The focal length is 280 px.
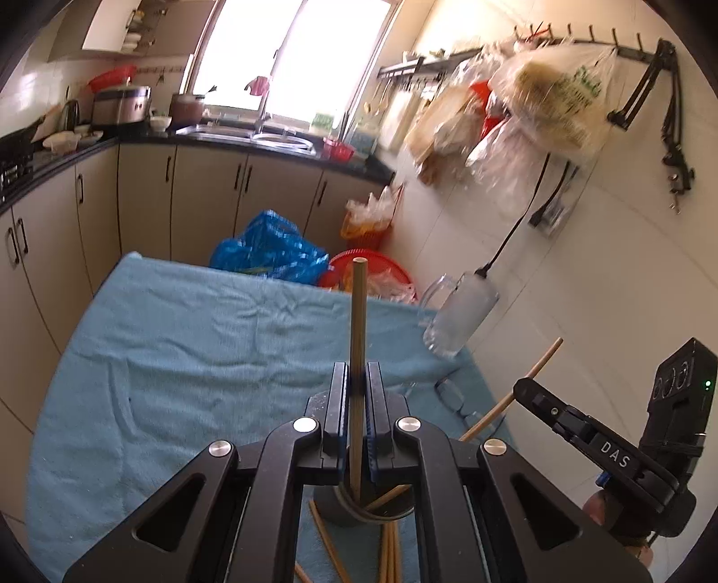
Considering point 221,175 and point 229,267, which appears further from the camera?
point 221,175

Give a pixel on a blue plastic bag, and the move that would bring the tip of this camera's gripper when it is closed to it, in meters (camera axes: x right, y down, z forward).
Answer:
[269,247], offset (-0.260, -0.190, 0.657)

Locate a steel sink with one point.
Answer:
(260, 138)

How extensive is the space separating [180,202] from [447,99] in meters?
1.27

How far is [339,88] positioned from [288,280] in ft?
5.03

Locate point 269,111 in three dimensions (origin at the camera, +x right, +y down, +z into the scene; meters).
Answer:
(-0.559, -1.202, 1.406)

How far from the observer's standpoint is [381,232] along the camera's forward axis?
1209 millimetres

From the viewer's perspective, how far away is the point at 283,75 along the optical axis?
127.2 cm

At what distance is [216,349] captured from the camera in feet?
1.10

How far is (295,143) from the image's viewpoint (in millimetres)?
1316

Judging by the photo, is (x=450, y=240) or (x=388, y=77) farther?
(x=388, y=77)

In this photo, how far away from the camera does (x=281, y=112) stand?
143.0 cm

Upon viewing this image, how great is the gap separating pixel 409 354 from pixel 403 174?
994mm

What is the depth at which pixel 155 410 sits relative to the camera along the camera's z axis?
0.23 metres

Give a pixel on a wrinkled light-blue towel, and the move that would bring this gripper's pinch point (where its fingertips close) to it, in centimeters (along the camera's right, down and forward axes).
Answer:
(202,341), offset (-21.2, 2.3, 20.3)

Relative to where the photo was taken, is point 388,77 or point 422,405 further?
point 388,77

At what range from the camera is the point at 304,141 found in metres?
1.39

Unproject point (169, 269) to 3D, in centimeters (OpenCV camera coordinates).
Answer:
(-33.1, -5.2, 40.4)

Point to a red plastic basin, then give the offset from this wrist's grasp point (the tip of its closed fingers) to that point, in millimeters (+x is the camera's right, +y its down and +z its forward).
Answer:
(377,265), offset (71, -153, 828)

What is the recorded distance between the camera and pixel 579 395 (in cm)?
38.5

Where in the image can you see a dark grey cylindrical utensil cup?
(355, 507)

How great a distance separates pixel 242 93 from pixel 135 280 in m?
1.63
